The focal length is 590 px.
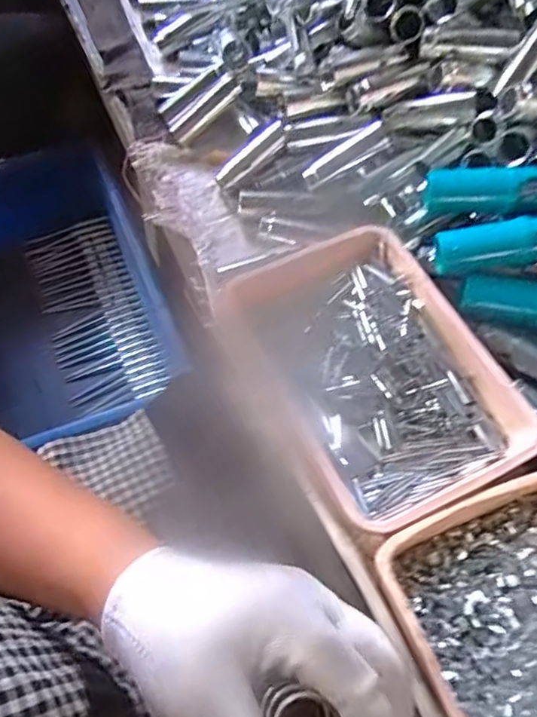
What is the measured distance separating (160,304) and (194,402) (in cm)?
19.6

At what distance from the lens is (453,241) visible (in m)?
0.423

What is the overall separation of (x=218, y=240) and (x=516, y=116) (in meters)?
0.235

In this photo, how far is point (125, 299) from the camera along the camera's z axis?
0.810m

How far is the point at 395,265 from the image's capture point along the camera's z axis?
452mm

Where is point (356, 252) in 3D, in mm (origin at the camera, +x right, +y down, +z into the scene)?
(64, -79, 457)

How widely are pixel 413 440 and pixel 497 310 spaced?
11.0cm

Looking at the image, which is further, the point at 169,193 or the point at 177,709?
the point at 169,193

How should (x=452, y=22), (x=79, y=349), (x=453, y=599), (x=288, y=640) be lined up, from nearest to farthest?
(x=288, y=640), (x=453, y=599), (x=452, y=22), (x=79, y=349)

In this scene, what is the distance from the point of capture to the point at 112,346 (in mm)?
787

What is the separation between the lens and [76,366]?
768mm

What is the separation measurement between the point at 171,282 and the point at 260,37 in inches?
10.21

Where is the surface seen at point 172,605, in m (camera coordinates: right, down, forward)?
(-0.041, 0.103, 0.238)

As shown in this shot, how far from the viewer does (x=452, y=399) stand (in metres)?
0.418

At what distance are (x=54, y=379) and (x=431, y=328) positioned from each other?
51.4 centimetres

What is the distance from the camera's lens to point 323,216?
495 millimetres

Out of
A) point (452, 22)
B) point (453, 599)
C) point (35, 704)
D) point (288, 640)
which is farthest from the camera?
point (452, 22)

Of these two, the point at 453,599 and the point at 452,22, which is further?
the point at 452,22

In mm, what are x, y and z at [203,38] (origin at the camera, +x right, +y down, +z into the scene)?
(-65, -302, 564)

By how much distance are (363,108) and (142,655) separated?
43.2 centimetres

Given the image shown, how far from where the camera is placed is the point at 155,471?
1.666 ft

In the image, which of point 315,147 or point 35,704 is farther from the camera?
point 315,147

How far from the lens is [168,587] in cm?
24.4
